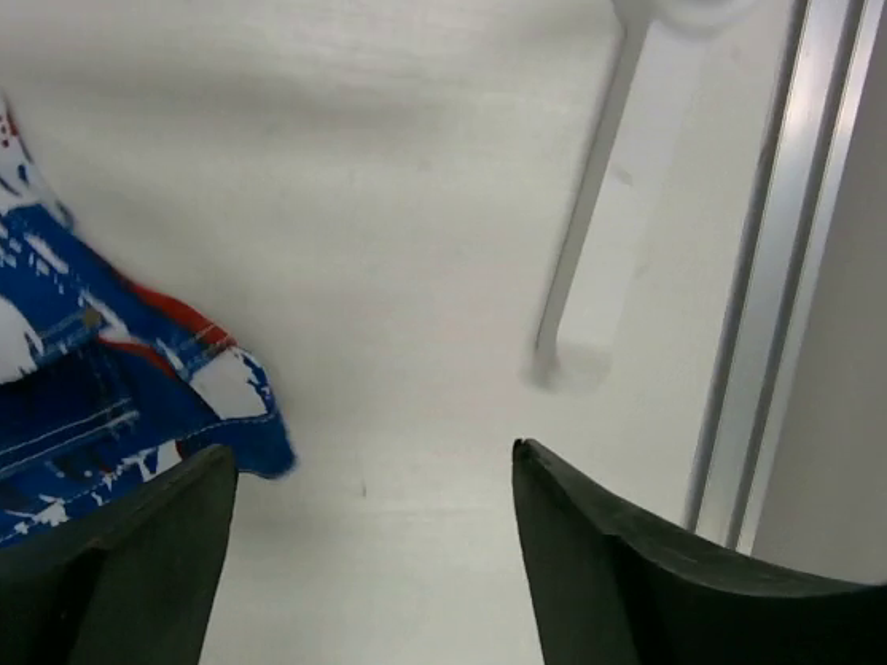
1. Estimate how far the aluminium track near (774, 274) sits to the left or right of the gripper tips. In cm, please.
Right: 20.7 cm
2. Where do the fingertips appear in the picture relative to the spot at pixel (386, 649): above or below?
Above
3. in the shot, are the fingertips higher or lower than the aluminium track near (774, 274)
Lower
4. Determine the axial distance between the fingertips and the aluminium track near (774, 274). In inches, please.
Approx. 6.7 in
